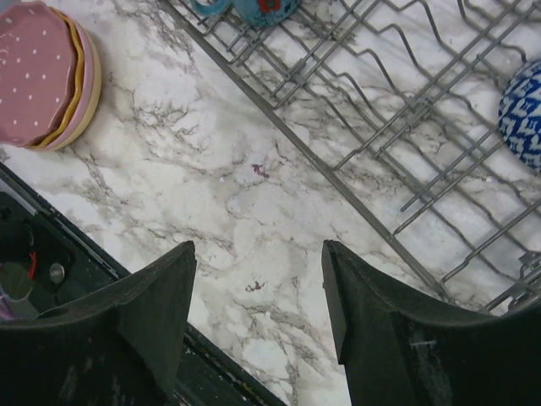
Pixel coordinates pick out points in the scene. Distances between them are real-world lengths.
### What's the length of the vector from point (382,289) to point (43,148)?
51.5 centimeters

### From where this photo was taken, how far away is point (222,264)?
39.8 centimeters

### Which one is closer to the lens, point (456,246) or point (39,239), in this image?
point (456,246)

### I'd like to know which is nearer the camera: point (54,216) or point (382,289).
point (382,289)

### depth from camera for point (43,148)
45.4 centimeters

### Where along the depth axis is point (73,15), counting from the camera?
49.9 centimeters

